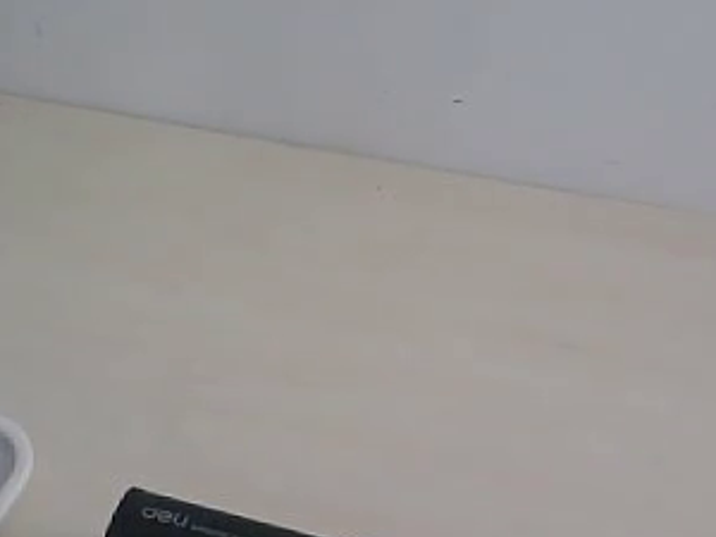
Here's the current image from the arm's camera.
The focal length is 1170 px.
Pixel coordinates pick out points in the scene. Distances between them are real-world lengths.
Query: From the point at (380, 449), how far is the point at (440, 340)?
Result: 0.08 metres
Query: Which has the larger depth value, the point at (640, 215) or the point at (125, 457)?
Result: the point at (640, 215)
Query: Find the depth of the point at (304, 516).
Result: 0.44 metres
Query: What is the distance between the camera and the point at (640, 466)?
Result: 0.48 metres
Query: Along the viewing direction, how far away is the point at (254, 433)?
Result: 0.48 metres
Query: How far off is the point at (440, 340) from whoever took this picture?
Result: 0.54 metres
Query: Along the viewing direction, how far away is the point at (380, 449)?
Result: 0.47 metres
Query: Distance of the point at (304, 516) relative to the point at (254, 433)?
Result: 0.05 metres
